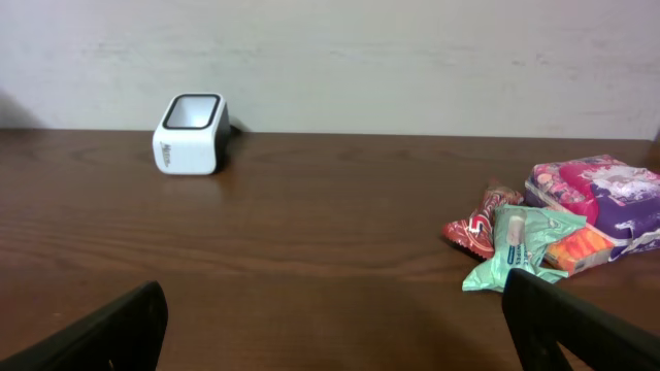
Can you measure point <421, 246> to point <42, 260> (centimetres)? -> 39
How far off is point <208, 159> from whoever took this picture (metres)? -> 0.47
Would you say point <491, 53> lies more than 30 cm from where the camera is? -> yep
